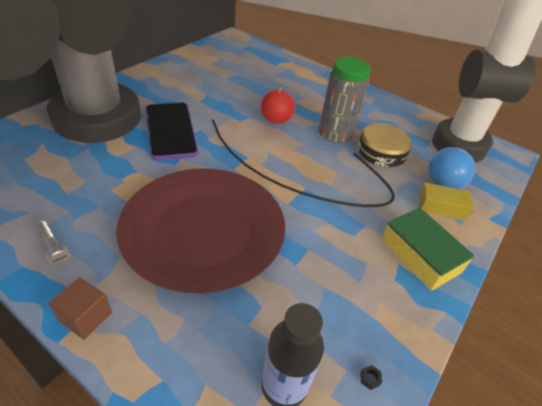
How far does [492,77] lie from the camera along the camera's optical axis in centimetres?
59.7

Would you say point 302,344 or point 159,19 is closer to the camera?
point 302,344

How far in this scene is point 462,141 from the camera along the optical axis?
681mm

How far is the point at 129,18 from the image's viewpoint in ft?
2.526

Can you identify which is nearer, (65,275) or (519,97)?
(65,275)

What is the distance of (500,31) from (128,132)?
58.5 centimetres

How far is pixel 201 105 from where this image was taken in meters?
0.750

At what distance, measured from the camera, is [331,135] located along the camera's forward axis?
69.1 centimetres

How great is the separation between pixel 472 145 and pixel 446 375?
2.850 feet

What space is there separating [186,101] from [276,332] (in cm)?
53.8

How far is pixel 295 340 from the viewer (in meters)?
0.308

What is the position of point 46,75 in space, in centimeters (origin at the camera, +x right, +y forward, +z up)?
(-38.5, 69.3, 21.8)

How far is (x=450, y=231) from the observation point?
0.578 m

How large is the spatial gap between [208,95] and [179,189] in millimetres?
278

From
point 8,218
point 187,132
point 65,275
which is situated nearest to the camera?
point 65,275

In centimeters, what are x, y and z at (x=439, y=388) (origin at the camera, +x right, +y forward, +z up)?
(50.5, 121.2, -55.6)

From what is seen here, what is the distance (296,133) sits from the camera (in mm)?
715

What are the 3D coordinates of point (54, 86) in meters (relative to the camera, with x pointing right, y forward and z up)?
(-0.382, 0.715, 0.206)

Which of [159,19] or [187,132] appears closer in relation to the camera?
[187,132]

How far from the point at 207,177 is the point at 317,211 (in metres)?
0.168

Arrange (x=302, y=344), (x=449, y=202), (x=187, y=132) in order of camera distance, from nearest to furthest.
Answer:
(x=302, y=344)
(x=449, y=202)
(x=187, y=132)

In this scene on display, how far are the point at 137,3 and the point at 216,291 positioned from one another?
603mm

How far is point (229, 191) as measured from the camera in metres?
0.581
